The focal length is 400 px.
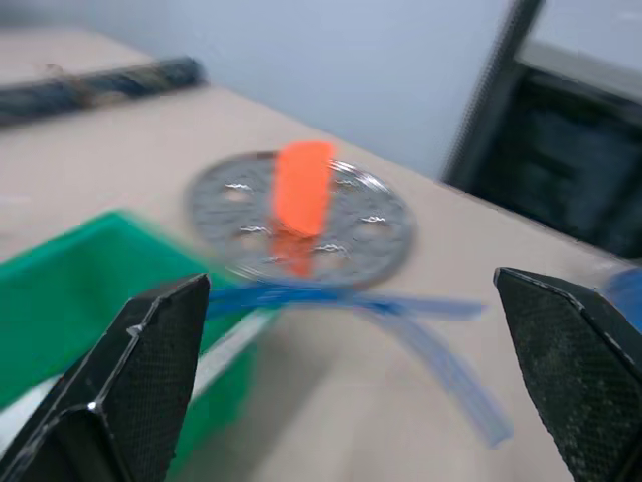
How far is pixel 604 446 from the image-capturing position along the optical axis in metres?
0.063

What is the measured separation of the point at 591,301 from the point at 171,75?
0.582m

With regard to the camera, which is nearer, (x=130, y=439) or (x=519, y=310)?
(x=130, y=439)

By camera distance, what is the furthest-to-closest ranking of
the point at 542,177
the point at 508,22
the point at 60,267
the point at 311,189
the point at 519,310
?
the point at 542,177 > the point at 508,22 > the point at 311,189 > the point at 60,267 > the point at 519,310

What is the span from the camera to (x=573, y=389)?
7.1cm

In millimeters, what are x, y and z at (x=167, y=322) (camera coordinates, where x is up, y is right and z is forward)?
(-16, -28, 75)

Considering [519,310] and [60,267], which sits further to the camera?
[60,267]

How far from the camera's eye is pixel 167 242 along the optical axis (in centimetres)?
21.7

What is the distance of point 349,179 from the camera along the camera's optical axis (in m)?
0.432

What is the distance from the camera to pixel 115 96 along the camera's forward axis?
19.43 inches

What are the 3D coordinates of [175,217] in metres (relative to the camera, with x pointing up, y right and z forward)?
(0.021, -0.125, 0.352)

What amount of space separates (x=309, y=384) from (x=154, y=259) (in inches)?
4.56

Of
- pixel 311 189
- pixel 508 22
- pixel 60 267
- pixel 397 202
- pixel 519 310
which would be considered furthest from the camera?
pixel 508 22

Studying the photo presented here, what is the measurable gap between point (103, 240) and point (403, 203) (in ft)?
0.980

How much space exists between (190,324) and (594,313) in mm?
79

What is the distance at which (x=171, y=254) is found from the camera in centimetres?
21.6

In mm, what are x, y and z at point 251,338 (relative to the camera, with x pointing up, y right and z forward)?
(-41, -27, 167)

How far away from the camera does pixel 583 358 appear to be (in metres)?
0.068

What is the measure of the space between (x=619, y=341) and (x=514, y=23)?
1.917 feet

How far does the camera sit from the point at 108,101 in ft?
1.604

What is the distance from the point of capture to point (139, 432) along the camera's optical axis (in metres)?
0.064

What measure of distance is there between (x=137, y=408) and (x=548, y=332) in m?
0.077

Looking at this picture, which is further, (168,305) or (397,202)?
(397,202)
